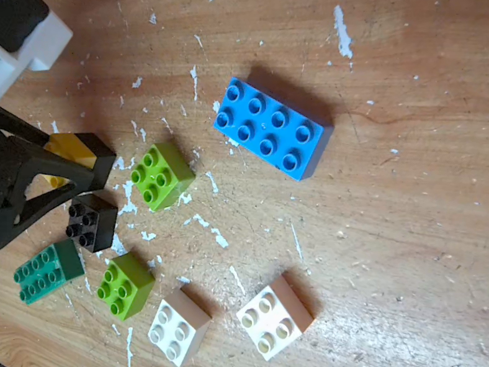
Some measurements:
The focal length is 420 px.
### i want the white cube at x=272, y=317 where the blue brick at x=269, y=128 is. how far left/right, up/down and forward/back in camera terms?
A. left by 0.1 in; up by 4.0 in; back by 0.3 in B. left by 0.1 in; down by 4.0 in; back by 0.3 in
A

### Is the white cube at x=272, y=317 narrow enough for gripper fingers that max out at 0.8 in?
A. Yes B. No
B

### Quick check: is the blue brick at x=269, y=128 too wide for fingers that open to 0.7 in?
A. Yes B. No
A

